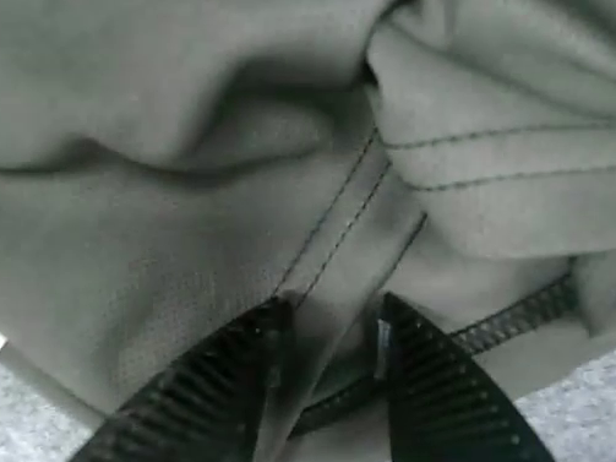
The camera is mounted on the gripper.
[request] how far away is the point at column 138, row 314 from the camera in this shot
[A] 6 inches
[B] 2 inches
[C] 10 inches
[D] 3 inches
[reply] A
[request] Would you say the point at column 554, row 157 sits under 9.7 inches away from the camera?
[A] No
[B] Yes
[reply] B
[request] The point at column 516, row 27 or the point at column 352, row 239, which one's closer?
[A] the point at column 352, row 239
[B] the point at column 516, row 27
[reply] B
